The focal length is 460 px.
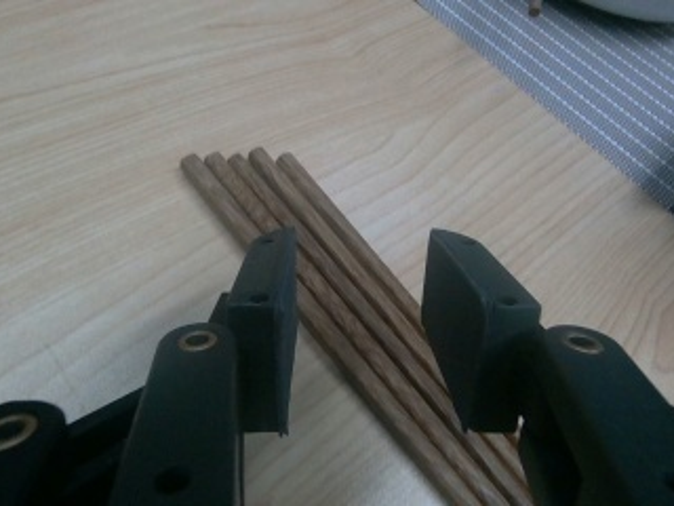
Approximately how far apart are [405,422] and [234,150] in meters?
0.115

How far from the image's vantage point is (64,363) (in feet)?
0.412

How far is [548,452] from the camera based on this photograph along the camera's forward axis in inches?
2.68

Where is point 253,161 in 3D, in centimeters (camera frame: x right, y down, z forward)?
(-3.1, -3.4, 16.7)

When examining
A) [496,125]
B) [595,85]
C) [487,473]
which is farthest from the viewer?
[595,85]

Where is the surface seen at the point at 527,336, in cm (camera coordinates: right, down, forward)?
(3.2, 1.4, 7.7)

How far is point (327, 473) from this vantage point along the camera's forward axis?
0.125 meters

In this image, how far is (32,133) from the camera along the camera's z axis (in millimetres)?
161

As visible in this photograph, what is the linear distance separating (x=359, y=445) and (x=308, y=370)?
2.6cm

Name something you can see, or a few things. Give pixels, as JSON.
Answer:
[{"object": "chopsticks", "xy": [295, 226]}]

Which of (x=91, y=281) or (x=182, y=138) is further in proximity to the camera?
(x=182, y=138)

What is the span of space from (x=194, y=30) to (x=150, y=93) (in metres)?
0.046

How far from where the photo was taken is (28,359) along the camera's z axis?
0.407 ft

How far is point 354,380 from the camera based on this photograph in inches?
5.37

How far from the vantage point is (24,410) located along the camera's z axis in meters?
0.058

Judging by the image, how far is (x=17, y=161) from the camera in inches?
6.08

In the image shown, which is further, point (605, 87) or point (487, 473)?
point (605, 87)

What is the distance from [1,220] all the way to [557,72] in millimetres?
256
